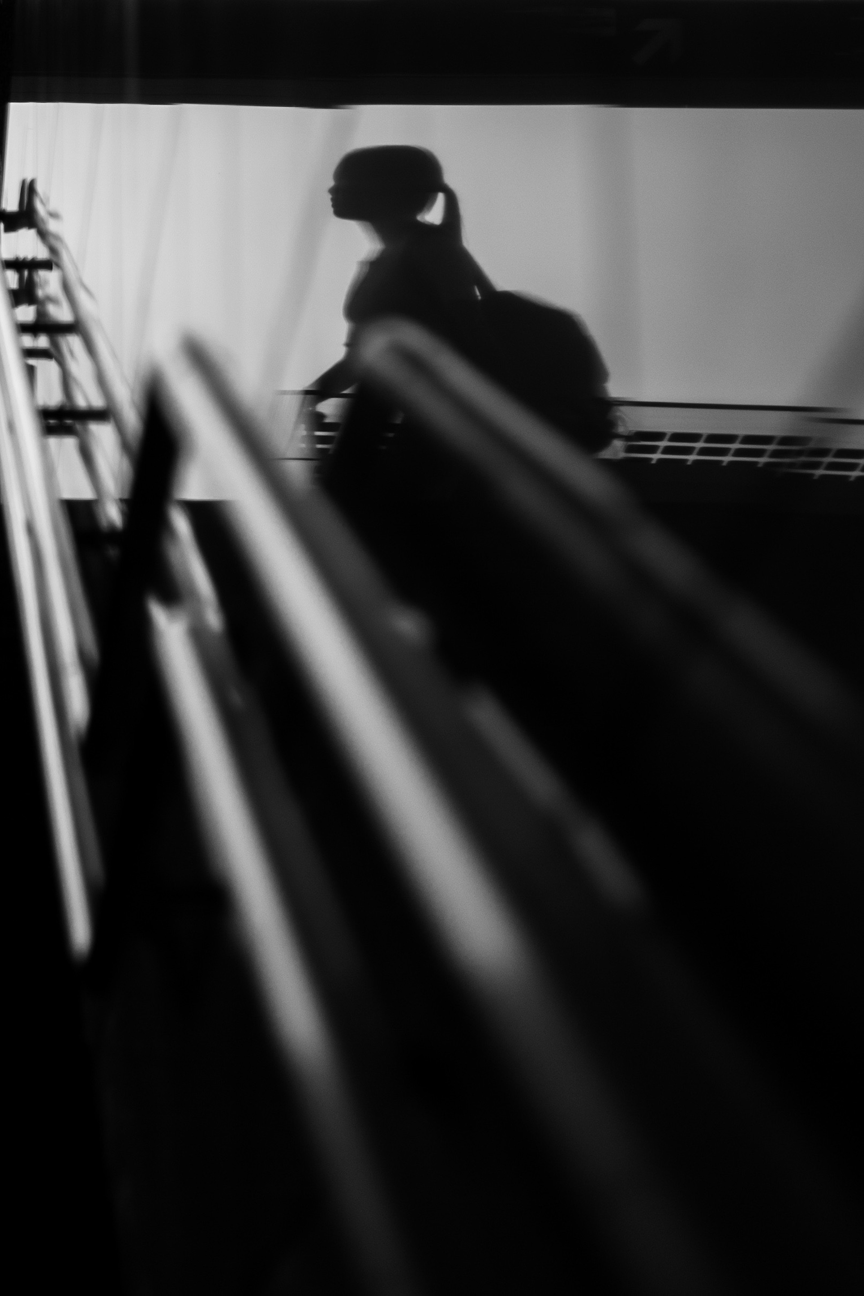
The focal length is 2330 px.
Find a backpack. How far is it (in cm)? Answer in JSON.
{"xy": [539, 360], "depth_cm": 415.8}
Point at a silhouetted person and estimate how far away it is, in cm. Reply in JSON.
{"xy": [461, 296], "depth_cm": 443.3}
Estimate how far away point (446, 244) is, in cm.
454.7
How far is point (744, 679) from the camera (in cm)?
242.8
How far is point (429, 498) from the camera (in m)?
3.69
